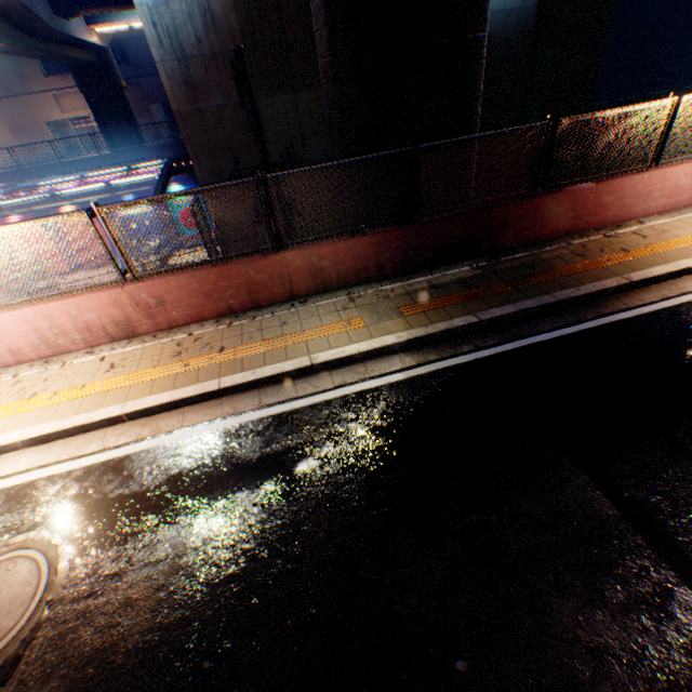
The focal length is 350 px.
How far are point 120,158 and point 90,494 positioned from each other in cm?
2687

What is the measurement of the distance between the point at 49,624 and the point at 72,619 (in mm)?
212

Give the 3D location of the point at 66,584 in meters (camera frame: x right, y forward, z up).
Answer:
(-2.74, 3.39, -2.34)

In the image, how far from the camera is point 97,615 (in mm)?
3145

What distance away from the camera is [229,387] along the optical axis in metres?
5.09

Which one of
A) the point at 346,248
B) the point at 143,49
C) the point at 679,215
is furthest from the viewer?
the point at 143,49

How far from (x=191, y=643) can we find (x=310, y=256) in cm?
537

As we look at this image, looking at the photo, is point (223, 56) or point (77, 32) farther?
point (77, 32)

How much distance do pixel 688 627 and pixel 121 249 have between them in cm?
763

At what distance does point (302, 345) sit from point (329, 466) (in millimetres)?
2174

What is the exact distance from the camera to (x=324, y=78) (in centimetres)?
681

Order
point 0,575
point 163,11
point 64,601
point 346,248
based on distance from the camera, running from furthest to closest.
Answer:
point 163,11 → point 346,248 → point 0,575 → point 64,601

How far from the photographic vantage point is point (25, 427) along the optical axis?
491 centimetres

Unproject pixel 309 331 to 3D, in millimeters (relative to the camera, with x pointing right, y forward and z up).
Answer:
(-617, 5891, 249)

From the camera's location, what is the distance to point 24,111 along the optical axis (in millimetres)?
35719

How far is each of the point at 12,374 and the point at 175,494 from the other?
4.46 metres

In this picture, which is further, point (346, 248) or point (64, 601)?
point (346, 248)

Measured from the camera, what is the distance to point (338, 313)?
6.23 m

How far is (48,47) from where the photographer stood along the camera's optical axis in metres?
19.9

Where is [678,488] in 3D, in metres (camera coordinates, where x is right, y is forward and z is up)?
(3.24, 3.37, -1.38)

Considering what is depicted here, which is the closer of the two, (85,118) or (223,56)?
(223,56)

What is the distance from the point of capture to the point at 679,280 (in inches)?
237

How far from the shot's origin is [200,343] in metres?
6.04
